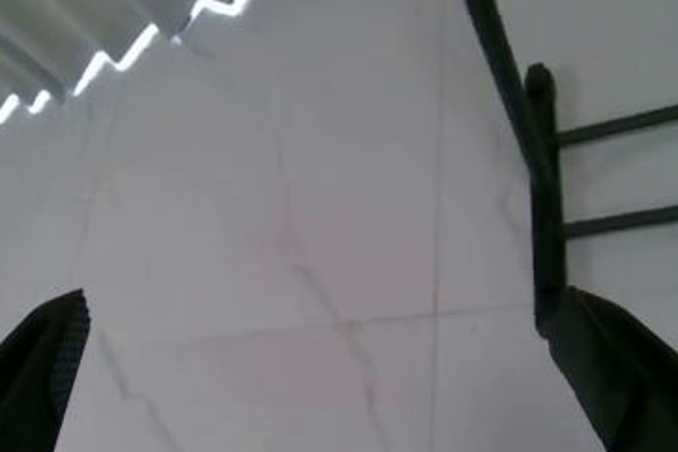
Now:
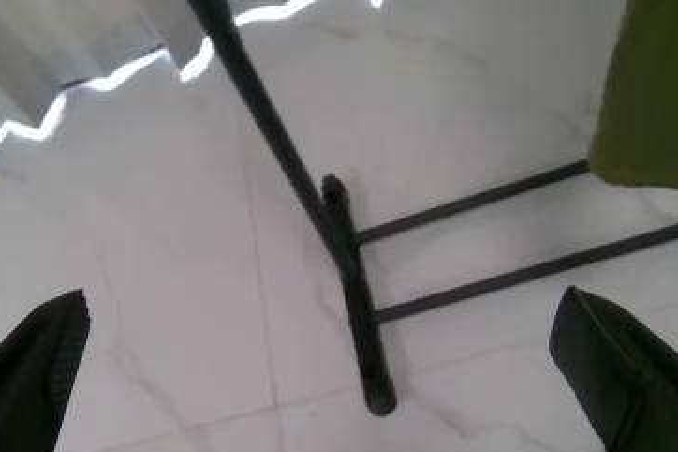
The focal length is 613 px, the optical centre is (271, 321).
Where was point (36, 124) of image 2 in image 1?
[230, 0]
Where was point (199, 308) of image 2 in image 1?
[369, 203]
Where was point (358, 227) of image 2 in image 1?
[562, 127]
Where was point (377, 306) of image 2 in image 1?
[567, 219]
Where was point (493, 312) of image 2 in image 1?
out of view
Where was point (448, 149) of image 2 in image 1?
out of view
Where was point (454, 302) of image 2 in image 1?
[665, 224]
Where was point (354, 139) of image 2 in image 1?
[576, 23]
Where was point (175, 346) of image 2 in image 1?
[339, 239]
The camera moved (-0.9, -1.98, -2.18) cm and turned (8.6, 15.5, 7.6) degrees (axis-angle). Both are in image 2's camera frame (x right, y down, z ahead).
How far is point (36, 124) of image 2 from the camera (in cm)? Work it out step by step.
Same point in image 1: (230, 0)
Lens distortion: small
With the camera's turn undone = (230, 0) rotated by (-8.6, -15.5, -7.6) degrees = (27, 112)
Disparity in y = 112 - 124 = -12 px
Pixels from centre = 112 - 321 = -209 px
Depth = (focal length · move down - pixels from centre · move ahead) / disparity = (613 · (-1.98) - (-209) · (-2.18)) / (-12) = (-1213.74 - 455.62) / (-12) = -1669.36 / (-12) = 139.1 cm
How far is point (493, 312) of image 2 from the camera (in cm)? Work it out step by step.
Same point in image 1: out of view, so can't triangulate
Depth ≈ 84.6 cm
